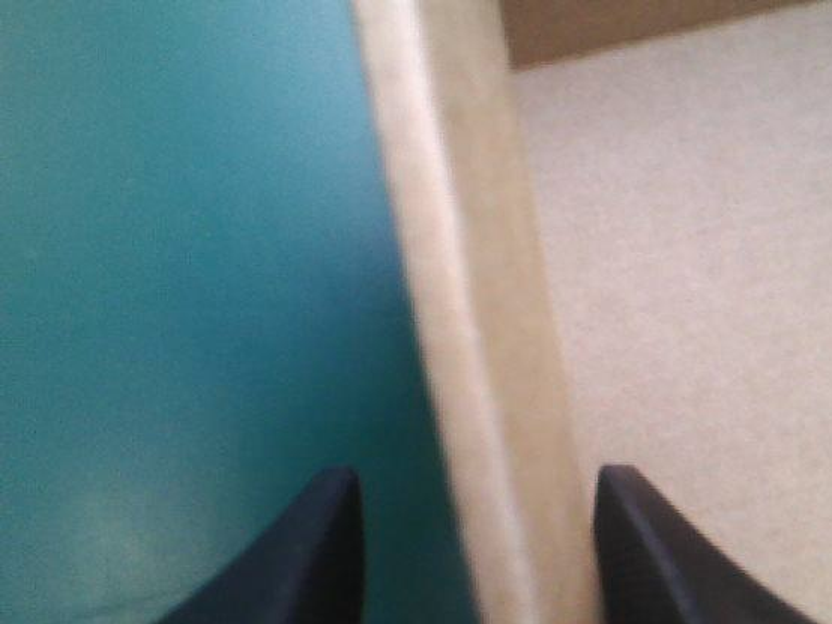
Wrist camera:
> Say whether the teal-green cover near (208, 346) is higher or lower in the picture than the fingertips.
In the picture, the teal-green cover near (208, 346) appears higher than the fingertips.
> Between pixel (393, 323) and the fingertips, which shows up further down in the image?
The fingertips are further down in the image.
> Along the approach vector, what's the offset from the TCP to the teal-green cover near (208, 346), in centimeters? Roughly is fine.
About 3cm along the axis.
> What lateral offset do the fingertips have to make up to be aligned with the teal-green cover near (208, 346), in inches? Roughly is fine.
Roughly 2in to the left for the teal-green cover near (208, 346).
